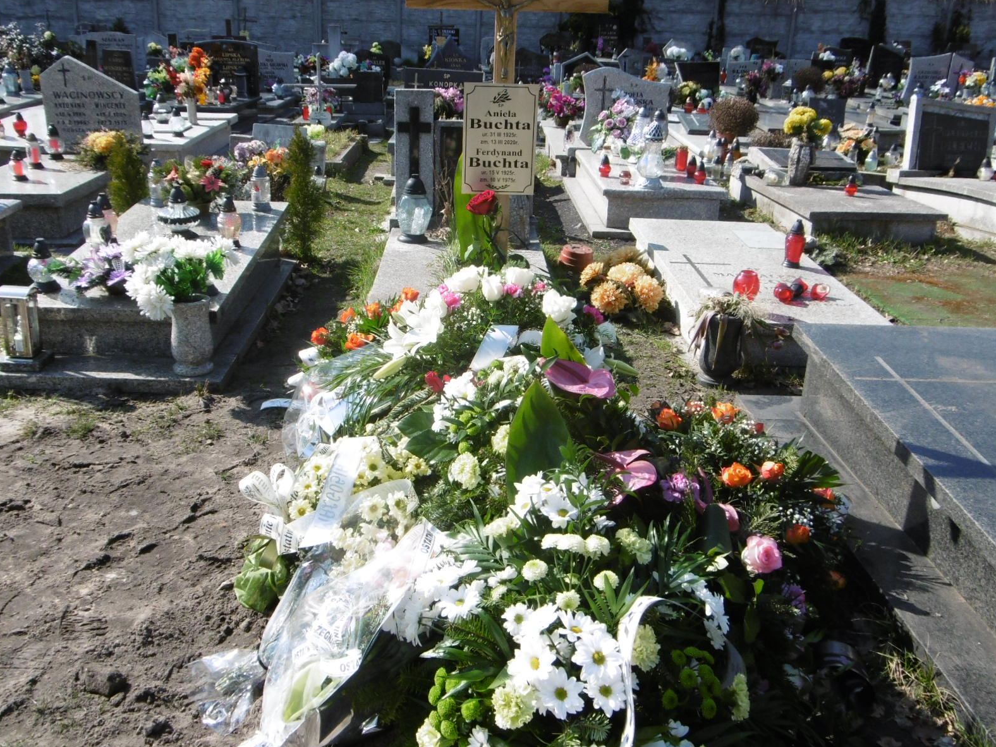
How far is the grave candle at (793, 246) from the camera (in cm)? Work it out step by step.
Edges: (799, 218), (790, 267)
True size ≈ 25.9 cm
Size in pixels = √((799 - 790)² + (267 - 218)²) = 50 px
Focal length ≈ 900 px
Distance = focal length × true size / size in pixels = 900 × 25.9 / 50 = 466.2 cm
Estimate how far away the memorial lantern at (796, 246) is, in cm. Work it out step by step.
Edges: (799, 218), (791, 268)
True size ≈ 25.9 cm
Size in pixels = √((799 - 791)² + (268 - 218)²) = 51 px
Distance = focal length × true size / size in pixels = 900 × 25.9 / 51 = 457.1 cm
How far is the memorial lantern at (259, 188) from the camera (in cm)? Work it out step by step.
Edges: (258, 164), (260, 212)
True size ≈ 26.0 cm
Size in pixels = √((260 - 258)² + (212 - 164)²) = 48 px
Distance = focal length × true size / size in pixels = 900 × 26.0 / 48 = 487.5 cm
